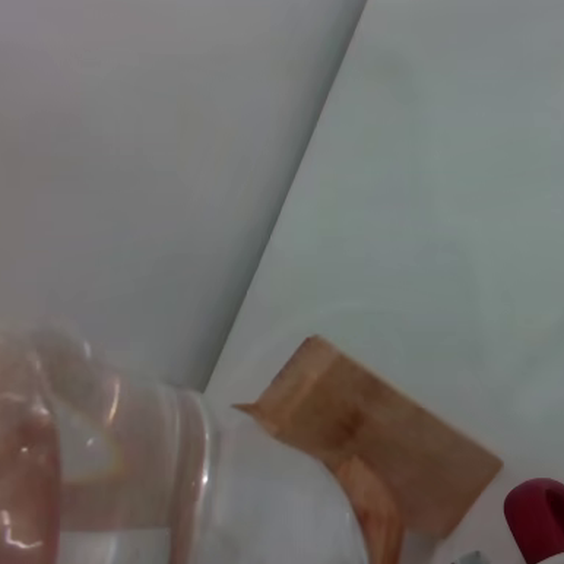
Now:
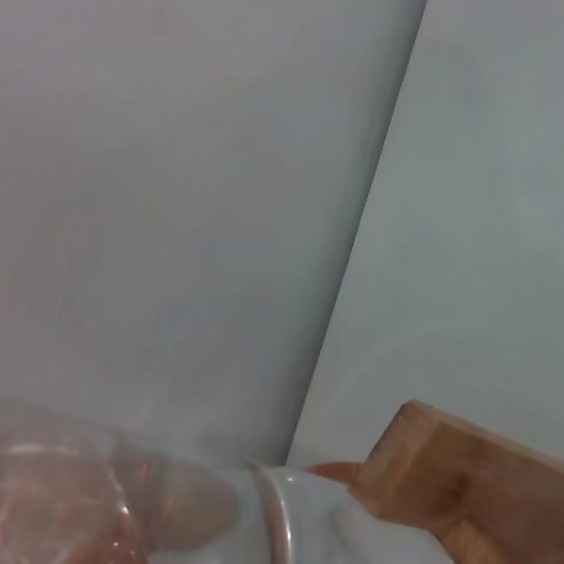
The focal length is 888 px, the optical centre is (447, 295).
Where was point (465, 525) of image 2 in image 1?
[355, 460]
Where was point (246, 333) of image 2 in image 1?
[163, 297]
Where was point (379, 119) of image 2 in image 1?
[311, 109]
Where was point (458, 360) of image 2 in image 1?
[366, 336]
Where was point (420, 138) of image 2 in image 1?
[349, 130]
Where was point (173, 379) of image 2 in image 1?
[87, 331]
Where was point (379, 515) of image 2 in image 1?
[275, 435]
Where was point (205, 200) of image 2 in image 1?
[135, 163]
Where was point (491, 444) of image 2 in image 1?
[386, 387]
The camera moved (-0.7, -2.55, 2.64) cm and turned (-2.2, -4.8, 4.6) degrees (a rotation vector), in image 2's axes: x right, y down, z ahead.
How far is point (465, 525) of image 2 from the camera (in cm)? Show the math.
Match in image 1: (355, 460)
Lens distortion: small
Corrected for the turn = (355, 460) rotated by (2.2, 4.8, -4.6) degrees = (442, 428)
Parallax in y = 428 - 525 = -97 px
Pixels from centre = 428 - 295 = 133 px
Depth = (focal length * move down - pixels from centre * move ahead) / parallax = (888 * (-2.55) - 133 * 2.64) / (-97) = (-2264.4 - 351.12) / (-97) = -2615.52 / (-97) = 27.0 cm
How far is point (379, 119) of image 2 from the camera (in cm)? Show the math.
Match in image 1: (311, 109)
Lens distortion: small
Corrected for the turn = (311, 109) rotated by (2.2, 4.8, -4.6) degrees = (370, 84)
Parallax in y = 84 - 119 = -35 px
Pixels from centre = 84 - 295 = -211 px
Depth = (focal length * move down - pixels from centre * move ahead) / parallax = (888 * (-2.55) - (-211) * 2.64) / (-35) = (-2264.4 - (-557.04)) / (-35) = -1707.36 / (-35) = 48.8 cm
